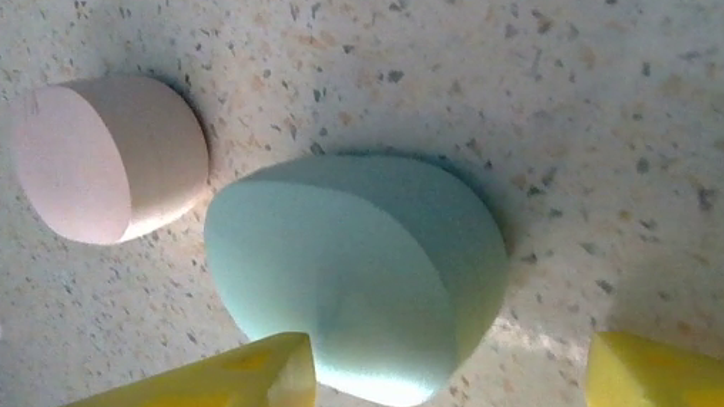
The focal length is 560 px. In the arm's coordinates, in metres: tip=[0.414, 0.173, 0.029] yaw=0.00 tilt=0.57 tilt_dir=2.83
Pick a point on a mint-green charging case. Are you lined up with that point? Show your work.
Mint-green charging case: at (357, 269)
Spot straight below the gripper: (450, 362)
Gap right in the picture ≈ -0.012 m
Gap up in the picture ≈ 0.018 m
Picture right, in the arm's axes = (cos(yaw), sin(yaw)) = (cos(0.00), sin(0.00)) = (1.000, 0.000)
Picture up, in the arm's axes = (-sin(yaw), cos(yaw)) = (0.000, 1.000)
Move = gap right × picture right + gap up × picture up = -0.012 × (1.000, 0.000) + 0.018 × (0.000, 1.000) = (-0.012, 0.018) m
Target = tip + move = (0.414, 0.173) + (-0.012, 0.018) = (0.402, 0.191) m
Distance to move = √((-0.012)² + 0.018²) = 0.022 m
Lined up (within 0.02 m)? 0.022 ≥ 0.02, so no
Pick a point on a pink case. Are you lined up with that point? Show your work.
Pink case: at (110, 157)
Spot straight below the gripper: (450, 362)
Gap right in the picture ≈ -0.082 m
Gap up in the picture ≈ 0.026 m
Picture right, in the arm's axes = (cos(yaw), sin(yaw)) = (cos(0.00), sin(0.00)) = (1.000, 0.000)
Picture up, in the arm's axes = (-sin(yaw), cos(yaw)) = (0.000, 1.000)
Move = gap right × picture right + gap up × picture up = -0.082 × (1.000, 0.000) + 0.026 × (0.000, 1.000) = (-0.082, 0.026) m
Target = tip + move = (0.414, 0.173) + (-0.082, 0.026) = (0.332, 0.199) m
Distance to move = √((-0.082)² + 0.026²) = 0.086 m
Lined up (within 0.02 m)? 0.086 ≥ 0.02, so no
